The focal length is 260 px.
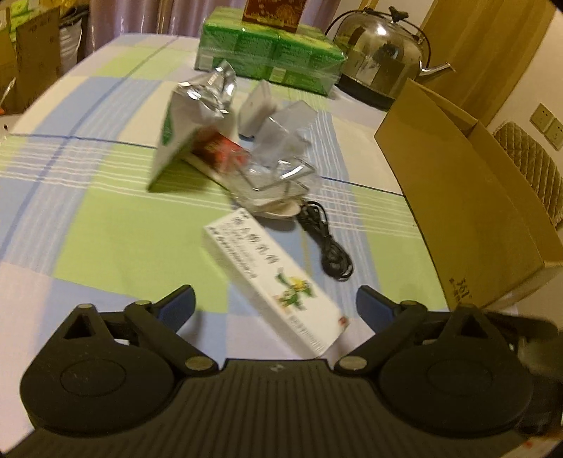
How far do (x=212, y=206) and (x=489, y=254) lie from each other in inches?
11.09

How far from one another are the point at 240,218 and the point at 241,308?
0.069m

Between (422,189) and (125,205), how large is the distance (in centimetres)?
34.6

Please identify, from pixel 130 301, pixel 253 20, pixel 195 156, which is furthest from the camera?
pixel 253 20

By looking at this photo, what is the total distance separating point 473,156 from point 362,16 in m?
0.441

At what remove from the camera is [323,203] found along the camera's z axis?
0.934 ft

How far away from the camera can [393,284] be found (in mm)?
246

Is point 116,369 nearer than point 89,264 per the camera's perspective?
Yes

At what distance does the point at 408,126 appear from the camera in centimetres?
33.5

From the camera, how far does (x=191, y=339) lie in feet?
0.538

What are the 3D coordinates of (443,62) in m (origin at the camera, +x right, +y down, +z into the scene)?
(0.497, -0.488, 0.558)

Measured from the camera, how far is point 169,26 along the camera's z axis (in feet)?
3.279

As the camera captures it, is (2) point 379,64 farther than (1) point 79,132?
Yes

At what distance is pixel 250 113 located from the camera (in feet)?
0.959

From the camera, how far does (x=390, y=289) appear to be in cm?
24.2

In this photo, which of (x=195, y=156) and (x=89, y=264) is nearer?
(x=89, y=264)

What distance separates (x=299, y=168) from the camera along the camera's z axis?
235 millimetres

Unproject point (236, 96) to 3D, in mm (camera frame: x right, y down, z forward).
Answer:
(-63, -202, 374)

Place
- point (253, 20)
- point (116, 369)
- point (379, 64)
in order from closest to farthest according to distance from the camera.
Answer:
1. point (116, 369)
2. point (253, 20)
3. point (379, 64)

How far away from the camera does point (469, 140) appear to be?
1.352 ft

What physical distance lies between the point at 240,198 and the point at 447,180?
0.791 feet

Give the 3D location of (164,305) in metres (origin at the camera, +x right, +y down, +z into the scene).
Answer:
(-0.050, 0.036, 0.107)

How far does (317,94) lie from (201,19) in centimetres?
109.0
